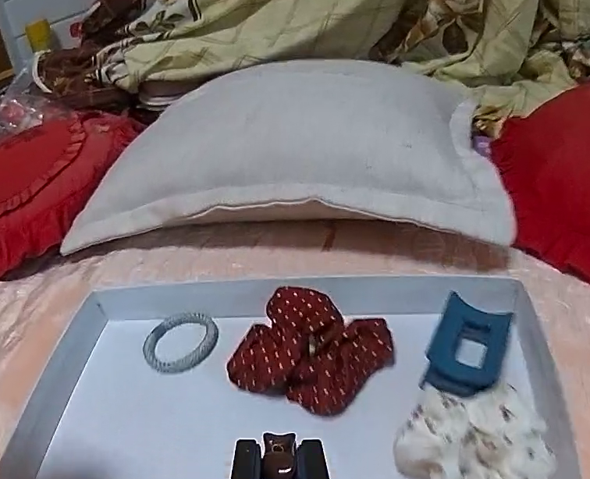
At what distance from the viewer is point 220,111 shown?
0.456 m

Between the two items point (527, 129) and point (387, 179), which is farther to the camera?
point (527, 129)

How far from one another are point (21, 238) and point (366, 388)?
1.276 feet

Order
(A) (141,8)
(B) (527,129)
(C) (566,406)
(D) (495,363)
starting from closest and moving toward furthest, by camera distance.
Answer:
(C) (566,406)
(D) (495,363)
(B) (527,129)
(A) (141,8)

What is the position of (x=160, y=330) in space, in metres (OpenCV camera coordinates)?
(-0.105, 0.069, 0.359)

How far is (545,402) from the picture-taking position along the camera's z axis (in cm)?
25.3

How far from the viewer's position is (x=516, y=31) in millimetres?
770

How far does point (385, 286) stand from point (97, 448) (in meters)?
0.230

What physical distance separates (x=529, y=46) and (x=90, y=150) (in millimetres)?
793

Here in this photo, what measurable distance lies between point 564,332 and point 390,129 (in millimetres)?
211

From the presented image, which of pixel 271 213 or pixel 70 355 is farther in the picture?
pixel 271 213

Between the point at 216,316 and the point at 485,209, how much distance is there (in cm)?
22.3

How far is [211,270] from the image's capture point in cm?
42.0

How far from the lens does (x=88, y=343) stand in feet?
1.162

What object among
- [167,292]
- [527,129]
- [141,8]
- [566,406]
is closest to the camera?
[566,406]

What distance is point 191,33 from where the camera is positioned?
2.850ft

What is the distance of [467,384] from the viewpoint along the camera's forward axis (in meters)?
0.267

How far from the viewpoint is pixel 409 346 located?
31.9 centimetres

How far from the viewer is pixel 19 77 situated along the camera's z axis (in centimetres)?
91.7

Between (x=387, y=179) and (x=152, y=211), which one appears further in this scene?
(x=152, y=211)

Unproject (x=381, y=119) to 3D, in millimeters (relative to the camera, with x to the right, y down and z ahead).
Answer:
(73, -104, 401)

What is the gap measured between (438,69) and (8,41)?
110.4 cm

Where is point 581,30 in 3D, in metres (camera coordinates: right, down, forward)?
(0.543, -0.429, 0.745)
